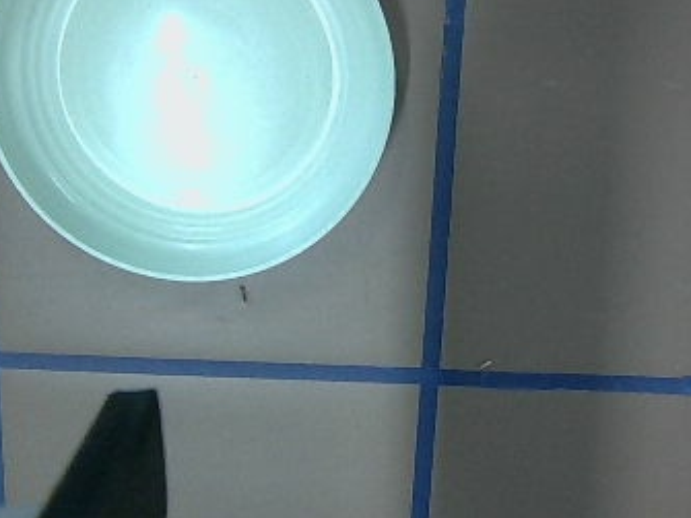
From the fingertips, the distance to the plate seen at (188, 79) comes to 13.5 inches.
